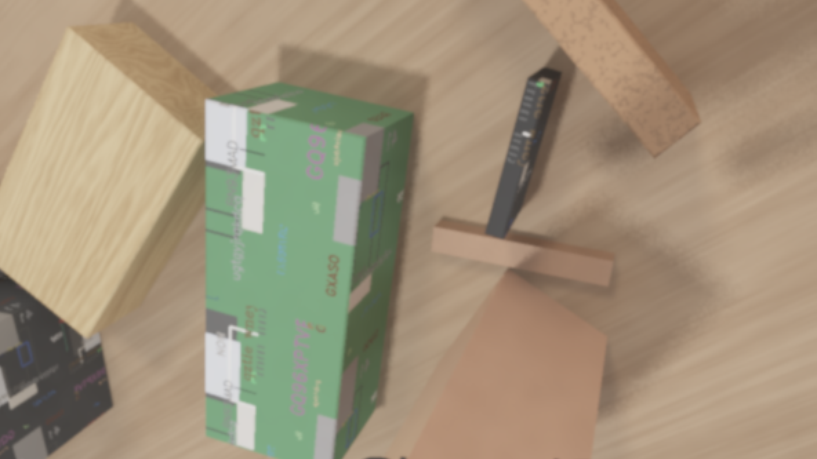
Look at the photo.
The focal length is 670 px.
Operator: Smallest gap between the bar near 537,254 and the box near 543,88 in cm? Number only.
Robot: 1.2
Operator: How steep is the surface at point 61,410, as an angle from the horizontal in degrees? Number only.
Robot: 90
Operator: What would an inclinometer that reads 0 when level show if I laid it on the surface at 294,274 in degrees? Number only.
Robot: 0
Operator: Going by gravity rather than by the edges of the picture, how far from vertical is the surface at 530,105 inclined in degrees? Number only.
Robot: 89
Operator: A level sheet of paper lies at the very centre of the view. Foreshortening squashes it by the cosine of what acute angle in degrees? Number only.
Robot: 27
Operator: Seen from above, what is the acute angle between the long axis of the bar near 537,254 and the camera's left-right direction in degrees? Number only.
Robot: 4
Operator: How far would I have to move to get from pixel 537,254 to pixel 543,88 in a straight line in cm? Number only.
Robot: 8.1
